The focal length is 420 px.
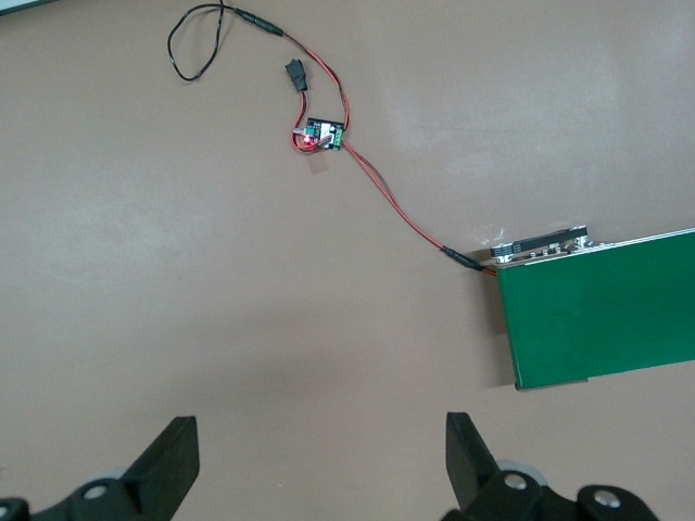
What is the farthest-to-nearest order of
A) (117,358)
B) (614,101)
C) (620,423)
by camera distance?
(117,358)
(620,423)
(614,101)

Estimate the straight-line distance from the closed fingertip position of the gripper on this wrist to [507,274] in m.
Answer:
0.379

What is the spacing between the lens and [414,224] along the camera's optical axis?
0.557 meters

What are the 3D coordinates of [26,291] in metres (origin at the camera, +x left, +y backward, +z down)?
(0.478, -0.614, 0.039)

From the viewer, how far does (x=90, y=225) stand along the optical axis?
0.595 metres

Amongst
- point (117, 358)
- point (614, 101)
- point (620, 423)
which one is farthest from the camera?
point (117, 358)

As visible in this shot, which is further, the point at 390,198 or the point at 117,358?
the point at 117,358

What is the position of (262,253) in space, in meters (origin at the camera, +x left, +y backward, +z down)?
(0.122, -0.580, -0.016)

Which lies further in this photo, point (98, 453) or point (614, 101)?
point (98, 453)

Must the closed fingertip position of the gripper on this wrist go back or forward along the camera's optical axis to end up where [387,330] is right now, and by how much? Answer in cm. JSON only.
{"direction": "forward", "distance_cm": 41.3}

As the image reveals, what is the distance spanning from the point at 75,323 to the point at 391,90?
0.559 meters

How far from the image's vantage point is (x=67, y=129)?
22.90 inches

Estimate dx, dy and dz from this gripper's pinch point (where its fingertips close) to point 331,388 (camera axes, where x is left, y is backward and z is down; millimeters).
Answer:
(17, -429, 111)

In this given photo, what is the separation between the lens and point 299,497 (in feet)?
2.022

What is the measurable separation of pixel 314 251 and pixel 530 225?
0.939 ft

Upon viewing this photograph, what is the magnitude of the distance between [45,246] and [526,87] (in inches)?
27.45

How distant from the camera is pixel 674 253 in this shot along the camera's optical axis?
1.529 ft

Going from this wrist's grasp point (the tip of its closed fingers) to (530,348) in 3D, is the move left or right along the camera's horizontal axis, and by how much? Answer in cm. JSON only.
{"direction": "right", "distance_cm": 22.2}

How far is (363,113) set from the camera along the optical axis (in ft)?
1.795

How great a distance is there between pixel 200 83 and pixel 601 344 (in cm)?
60.0

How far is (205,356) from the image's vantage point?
604 millimetres

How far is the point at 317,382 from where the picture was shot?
59.4 centimetres

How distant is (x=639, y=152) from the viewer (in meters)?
0.523

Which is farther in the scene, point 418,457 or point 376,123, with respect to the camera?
point 418,457

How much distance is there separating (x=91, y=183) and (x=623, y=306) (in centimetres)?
70.5

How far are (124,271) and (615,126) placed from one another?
26.97 inches

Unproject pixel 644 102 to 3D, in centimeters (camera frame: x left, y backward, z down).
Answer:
(-36.3, -51.6, -20.2)
